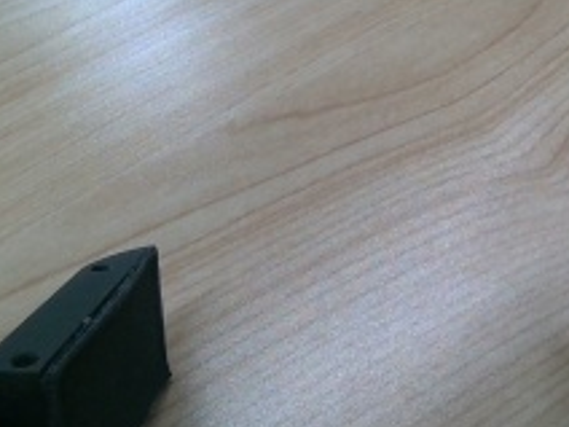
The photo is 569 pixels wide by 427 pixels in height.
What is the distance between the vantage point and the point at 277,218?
0.387 feet

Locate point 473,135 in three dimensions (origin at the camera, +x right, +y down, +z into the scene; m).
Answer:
(0.042, -0.017, 0.126)

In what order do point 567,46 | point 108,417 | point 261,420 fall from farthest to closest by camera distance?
point 567,46 → point 261,420 → point 108,417

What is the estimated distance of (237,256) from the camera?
0.114 m

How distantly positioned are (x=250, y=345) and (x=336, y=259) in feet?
0.076

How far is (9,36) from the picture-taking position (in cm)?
15.1

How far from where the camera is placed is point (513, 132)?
0.126 m

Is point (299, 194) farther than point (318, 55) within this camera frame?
No

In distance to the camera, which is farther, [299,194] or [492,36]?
[492,36]

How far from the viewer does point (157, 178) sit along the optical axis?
0.411 feet

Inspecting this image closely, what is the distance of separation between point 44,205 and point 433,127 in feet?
0.275

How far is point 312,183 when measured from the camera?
12.2 cm

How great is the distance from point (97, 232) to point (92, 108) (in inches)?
1.30

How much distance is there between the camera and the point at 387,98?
0.133 meters

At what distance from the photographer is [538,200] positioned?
0.116 m

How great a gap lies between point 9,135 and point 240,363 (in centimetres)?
7.5

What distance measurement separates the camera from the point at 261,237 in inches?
4.57

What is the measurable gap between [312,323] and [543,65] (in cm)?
8.4

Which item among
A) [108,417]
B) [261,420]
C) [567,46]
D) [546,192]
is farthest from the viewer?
[567,46]

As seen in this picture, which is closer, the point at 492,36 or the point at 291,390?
the point at 291,390

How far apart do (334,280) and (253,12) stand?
0.077 metres

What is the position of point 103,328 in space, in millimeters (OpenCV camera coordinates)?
(-22, 14, 71)

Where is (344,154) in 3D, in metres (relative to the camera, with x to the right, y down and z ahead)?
(0.013, -0.013, 0.125)
